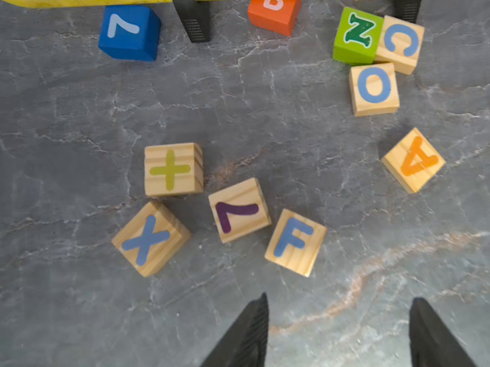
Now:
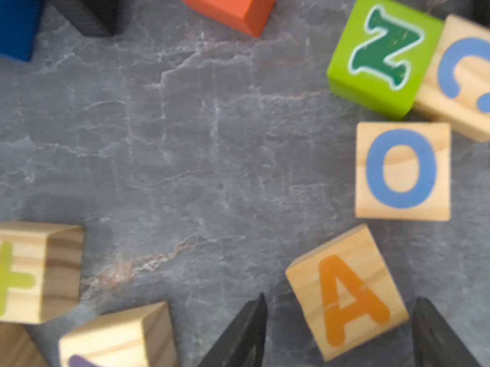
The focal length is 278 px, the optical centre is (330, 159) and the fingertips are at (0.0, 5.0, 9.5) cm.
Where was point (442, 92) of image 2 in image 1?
[387, 49]
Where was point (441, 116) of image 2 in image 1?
[388, 60]
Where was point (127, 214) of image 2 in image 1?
[227, 136]
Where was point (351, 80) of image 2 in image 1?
[346, 46]
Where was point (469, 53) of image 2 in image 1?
[397, 31]
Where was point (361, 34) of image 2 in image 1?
[347, 25]
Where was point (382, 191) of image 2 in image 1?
[367, 96]
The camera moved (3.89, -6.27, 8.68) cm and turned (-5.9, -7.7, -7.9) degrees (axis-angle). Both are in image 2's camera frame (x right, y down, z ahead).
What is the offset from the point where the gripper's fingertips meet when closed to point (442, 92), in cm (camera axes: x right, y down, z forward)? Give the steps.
Match in image 1: (387, 49)
Lens distortion: small, but non-square pixels can throw off triangulation
Estimated depth ≈ 9.1 cm
Right of the camera ≈ 3.6 cm
Down from the camera ≈ -2.0 cm
Offset = (right, down, depth) - fingertips = (3.6, -2.0, 9.1) - (0.0, 5.0, 9.5) = (3.6, -7.0, -0.4) cm
Between the fingers? no
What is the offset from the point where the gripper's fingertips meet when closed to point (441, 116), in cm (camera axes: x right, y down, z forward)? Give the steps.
Match in image 1: (388, 60)
Lens distortion: small, but non-square pixels can throw off triangulation
Estimated depth ≈ 9.3 cm
Right of the camera = (x - centre x) · depth / focal length = (441 - 330) · 9.3 / 278 = 3.7 cm
Down from the camera = (y - centre y) · depth / focal length = (116 - 159) · 9.3 / 278 = -1.4 cm
Offset = (right, down, depth) - fingertips = (3.7, -1.4, 9.3) - (0.0, 5.0, 9.5) = (3.7, -6.4, -0.2) cm
Between the fingers? no
